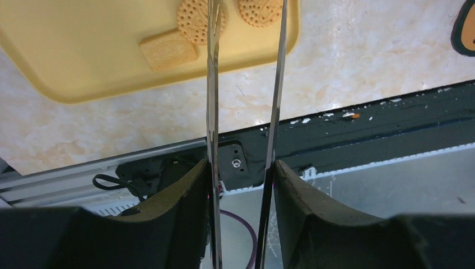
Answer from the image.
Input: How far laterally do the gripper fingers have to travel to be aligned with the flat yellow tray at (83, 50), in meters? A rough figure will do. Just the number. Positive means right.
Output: -0.17
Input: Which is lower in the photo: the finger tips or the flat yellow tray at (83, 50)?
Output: the finger tips
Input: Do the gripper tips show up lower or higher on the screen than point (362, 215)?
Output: higher
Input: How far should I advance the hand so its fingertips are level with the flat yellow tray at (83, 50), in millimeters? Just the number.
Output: 157
